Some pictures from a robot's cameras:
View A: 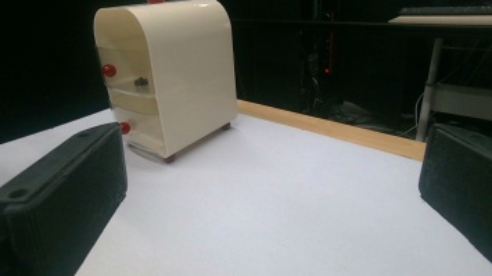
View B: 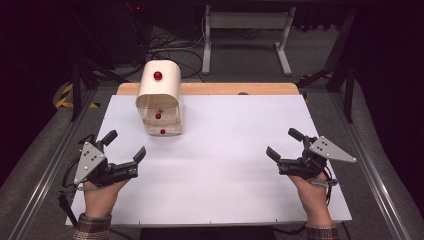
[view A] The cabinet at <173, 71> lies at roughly 39.0 centimeters from the camera.
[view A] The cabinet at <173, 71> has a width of 19.2 centimeters.
